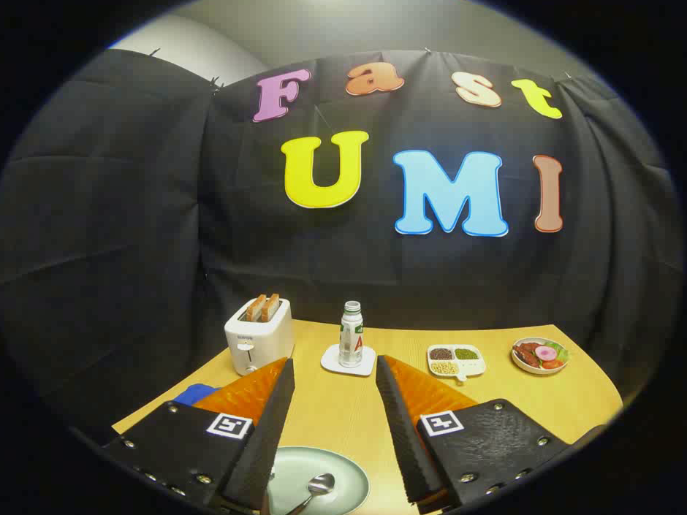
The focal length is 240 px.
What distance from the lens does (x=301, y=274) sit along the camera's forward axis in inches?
33.94

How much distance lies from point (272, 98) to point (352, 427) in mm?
1267

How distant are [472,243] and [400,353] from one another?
46.9 centimetres

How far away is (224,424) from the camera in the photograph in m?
0.058

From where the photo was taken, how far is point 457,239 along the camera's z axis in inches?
28.74

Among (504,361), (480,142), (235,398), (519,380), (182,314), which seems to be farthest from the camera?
(182,314)

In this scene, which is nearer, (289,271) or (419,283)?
(419,283)

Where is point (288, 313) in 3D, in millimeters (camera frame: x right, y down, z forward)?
(-146, 170, 607)

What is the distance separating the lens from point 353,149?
2.447ft

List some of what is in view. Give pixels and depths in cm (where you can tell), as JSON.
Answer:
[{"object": "wooden table", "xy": [338, 418], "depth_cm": 37.5}, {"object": "toaster", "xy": [259, 336], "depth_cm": 45.3}, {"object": "spoon", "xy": [316, 488]}, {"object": "divided dish", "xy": [454, 361], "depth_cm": 55.8}, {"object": "pale green plate", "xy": [343, 479]}, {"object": "white coaster", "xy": [332, 361], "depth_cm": 58.1}]

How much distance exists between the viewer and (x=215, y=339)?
1.019 meters

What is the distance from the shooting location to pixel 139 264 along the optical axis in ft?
2.156

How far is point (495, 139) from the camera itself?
2.056ft

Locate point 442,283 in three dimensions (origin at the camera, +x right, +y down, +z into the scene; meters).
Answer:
(0.339, 0.100, 0.766)

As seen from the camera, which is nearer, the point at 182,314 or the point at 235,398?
the point at 235,398

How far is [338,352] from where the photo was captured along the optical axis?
2.066 feet

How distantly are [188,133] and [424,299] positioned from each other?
1.276 m

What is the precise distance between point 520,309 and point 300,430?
87.5 centimetres
